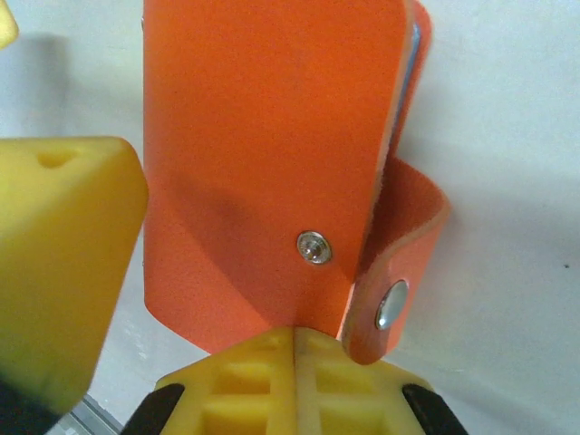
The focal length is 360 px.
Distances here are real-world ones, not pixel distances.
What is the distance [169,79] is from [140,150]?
0.155ft

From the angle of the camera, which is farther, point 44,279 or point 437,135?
point 437,135

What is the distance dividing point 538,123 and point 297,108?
1.73 inches

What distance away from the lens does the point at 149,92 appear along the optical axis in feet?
0.301

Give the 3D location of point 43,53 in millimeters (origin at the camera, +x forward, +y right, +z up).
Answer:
(139, -96, 65)

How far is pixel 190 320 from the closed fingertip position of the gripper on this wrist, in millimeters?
38

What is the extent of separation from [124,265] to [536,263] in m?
0.078

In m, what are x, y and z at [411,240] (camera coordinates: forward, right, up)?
(0.067, 0.023, -0.004)

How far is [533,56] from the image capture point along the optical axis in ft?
0.202

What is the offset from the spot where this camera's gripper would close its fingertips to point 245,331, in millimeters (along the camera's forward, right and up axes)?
(6, -14, 2)

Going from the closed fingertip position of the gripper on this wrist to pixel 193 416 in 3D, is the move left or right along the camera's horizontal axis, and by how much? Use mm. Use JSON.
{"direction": "left", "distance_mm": 16}

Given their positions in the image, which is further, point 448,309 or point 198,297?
point 198,297

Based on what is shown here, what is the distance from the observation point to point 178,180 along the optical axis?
0.310ft

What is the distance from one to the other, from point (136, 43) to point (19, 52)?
77mm

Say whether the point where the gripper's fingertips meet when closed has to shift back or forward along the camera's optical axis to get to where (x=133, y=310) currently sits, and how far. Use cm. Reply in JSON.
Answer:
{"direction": "forward", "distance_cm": 6.7}

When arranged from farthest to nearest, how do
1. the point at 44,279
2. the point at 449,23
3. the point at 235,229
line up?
the point at 235,229 → the point at 449,23 → the point at 44,279

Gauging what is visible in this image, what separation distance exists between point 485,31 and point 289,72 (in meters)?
0.036

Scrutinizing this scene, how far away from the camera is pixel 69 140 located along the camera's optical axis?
0.178ft

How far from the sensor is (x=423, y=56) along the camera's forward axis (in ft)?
0.222

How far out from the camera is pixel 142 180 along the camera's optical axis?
65 mm

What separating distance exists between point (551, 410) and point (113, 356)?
18.9 cm

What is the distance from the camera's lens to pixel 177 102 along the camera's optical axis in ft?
0.281

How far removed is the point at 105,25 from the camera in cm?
11.6

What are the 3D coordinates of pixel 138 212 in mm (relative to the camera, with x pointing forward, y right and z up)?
(64, -27, 1)

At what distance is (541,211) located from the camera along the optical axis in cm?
6.7

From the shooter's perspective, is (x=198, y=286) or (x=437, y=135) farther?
(x=198, y=286)

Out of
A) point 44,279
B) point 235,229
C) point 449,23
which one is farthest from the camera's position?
point 235,229
